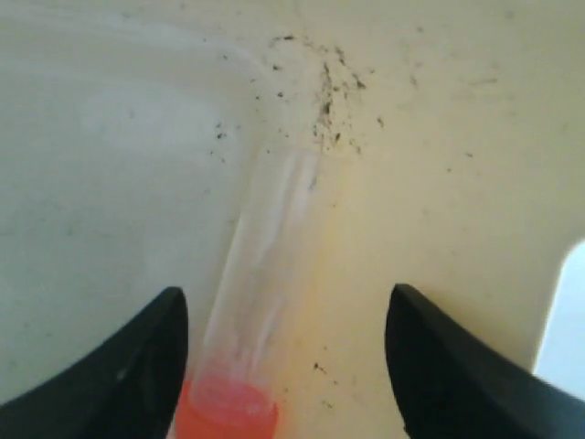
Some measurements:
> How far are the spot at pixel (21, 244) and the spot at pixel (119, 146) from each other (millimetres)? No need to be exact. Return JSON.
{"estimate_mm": 38}
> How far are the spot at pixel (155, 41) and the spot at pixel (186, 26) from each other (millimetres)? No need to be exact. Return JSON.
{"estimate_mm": 10}
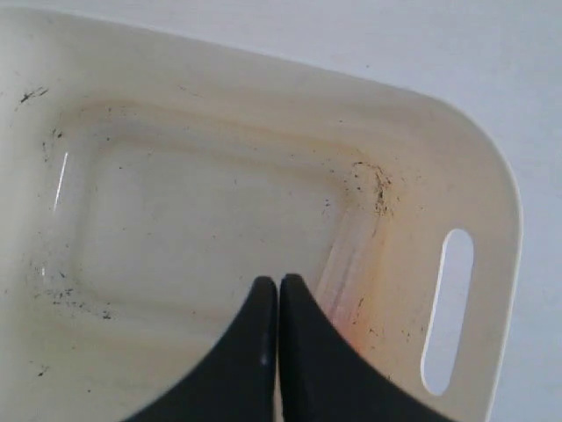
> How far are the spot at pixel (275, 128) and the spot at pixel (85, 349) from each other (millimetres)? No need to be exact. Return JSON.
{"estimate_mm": 196}
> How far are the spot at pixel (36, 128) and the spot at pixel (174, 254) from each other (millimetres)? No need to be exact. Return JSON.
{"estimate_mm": 117}
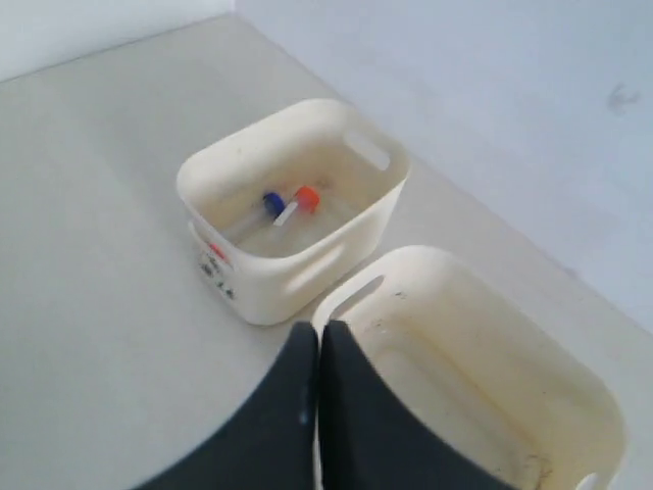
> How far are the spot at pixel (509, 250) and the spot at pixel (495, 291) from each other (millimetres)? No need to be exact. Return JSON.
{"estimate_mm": 220}
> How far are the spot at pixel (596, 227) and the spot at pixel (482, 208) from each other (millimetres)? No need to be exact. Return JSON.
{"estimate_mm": 164}
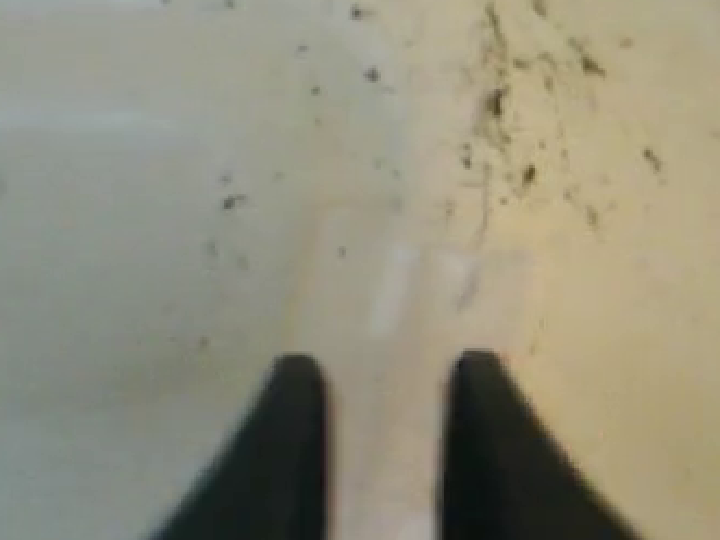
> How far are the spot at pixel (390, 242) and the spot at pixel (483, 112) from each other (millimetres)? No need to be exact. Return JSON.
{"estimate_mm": 20}
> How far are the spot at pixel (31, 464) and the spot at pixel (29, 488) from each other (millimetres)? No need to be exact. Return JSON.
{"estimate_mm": 3}
